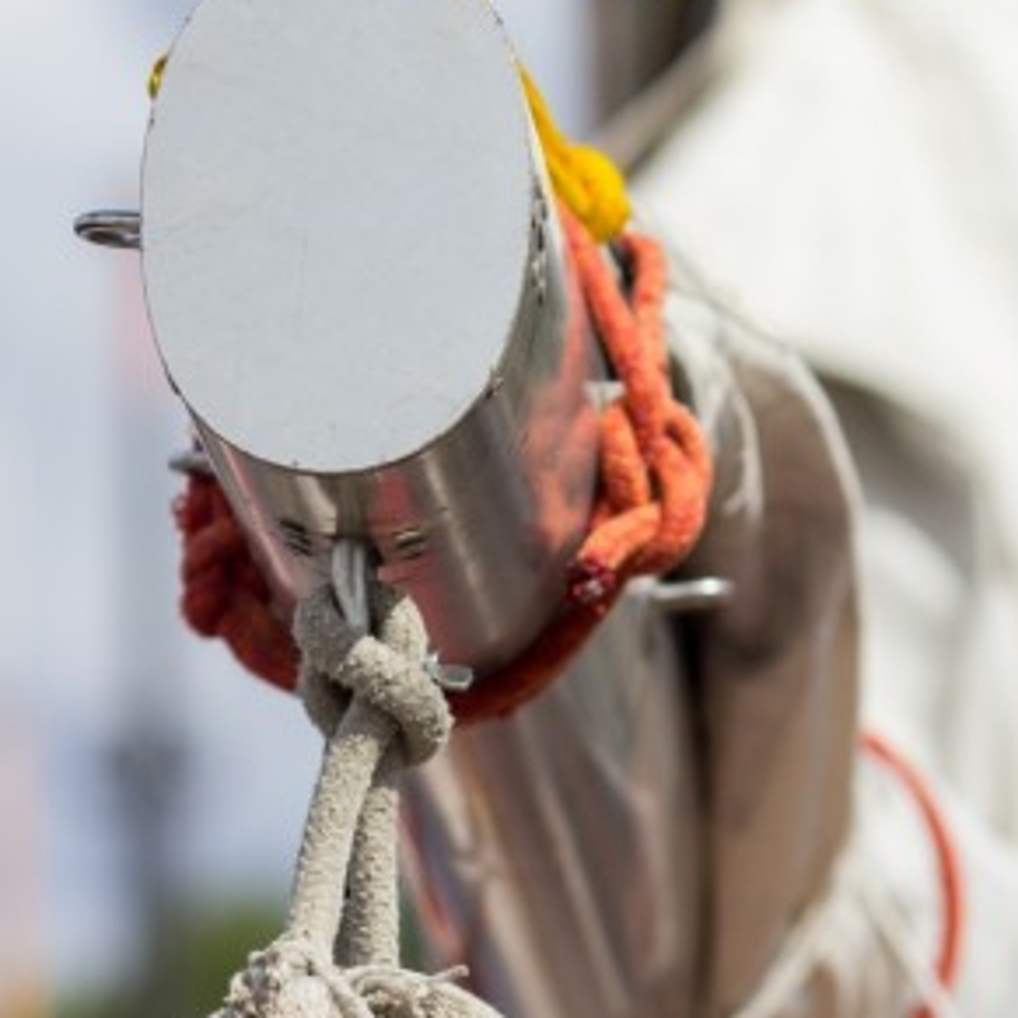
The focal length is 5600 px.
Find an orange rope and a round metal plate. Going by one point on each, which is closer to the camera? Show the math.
Orange rope: pixel (617, 526), depth ≈ 175.7 cm
Round metal plate: pixel (334, 208), depth ≈ 156.1 cm
Compare the depths: 156.1 < 175.7
Answer: round metal plate
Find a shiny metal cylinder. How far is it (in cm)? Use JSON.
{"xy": [425, 442], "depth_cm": 156.2}
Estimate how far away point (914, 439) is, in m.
2.784
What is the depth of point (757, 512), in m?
1.936
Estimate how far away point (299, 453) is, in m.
1.557
